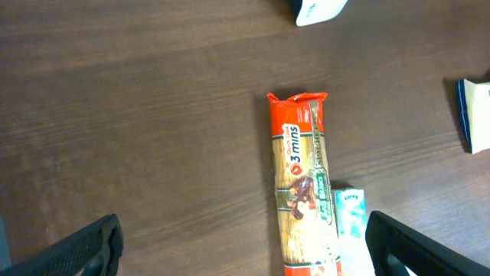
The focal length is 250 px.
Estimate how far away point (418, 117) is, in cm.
45.4
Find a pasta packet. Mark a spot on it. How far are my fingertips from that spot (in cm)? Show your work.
Where the fingertips would meet: pixel (243, 226), depth ≈ 9.5 cm
Pasta packet: pixel (303, 191), depth ≈ 35.2 cm
Forward = object depth - fingertip depth = 35.2 - 9.5 = 25.7 cm
Right of the fingertips ≈ 8.3 cm
Down from the fingertips ≈ 4.1 cm
Total distance = √(forward² + right² + down²) = √(25.7² + 8.3² + 4.1²) = 27.3 cm
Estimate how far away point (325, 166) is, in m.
0.368
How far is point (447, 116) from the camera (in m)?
0.467
